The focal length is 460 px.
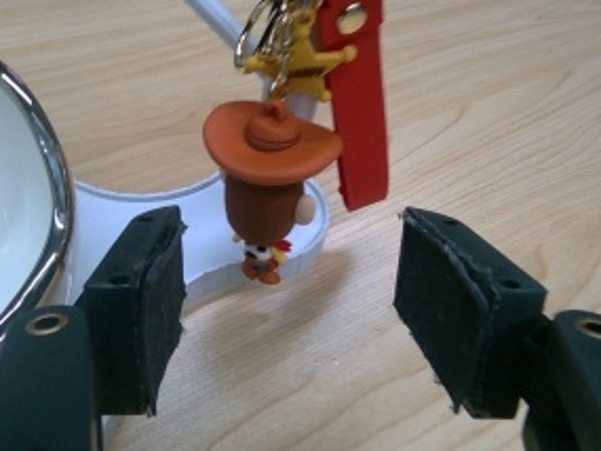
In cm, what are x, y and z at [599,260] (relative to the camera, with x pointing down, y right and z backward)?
(1.7, 14.5, -24.1)

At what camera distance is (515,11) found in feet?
1.32

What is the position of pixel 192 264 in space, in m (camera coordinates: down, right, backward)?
(0.016, -0.043, -0.180)

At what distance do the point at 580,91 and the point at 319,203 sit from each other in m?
0.24

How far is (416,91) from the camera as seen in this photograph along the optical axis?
30.4 cm

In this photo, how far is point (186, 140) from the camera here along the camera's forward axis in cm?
24.0

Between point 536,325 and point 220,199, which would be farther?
point 220,199

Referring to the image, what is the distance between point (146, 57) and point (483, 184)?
213 mm

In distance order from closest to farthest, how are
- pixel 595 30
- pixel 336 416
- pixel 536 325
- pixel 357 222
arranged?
pixel 536 325 → pixel 336 416 → pixel 357 222 → pixel 595 30

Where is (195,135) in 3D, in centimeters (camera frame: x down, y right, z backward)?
(-4.9, -5.8, -24.3)

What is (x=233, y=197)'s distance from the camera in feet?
0.46

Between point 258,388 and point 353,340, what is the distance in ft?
0.14

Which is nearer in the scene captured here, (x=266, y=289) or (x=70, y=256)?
(x=70, y=256)

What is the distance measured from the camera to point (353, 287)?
0.20 m

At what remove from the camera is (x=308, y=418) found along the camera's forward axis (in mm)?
167

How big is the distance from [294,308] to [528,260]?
0.12 meters

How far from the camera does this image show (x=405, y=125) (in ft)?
0.92

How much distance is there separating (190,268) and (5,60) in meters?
0.19

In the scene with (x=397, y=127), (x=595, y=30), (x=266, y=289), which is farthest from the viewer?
(x=595, y=30)

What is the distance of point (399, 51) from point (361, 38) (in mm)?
221

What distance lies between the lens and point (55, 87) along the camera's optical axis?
24.7 centimetres

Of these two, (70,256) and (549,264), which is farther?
(549,264)

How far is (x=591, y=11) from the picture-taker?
1.399ft
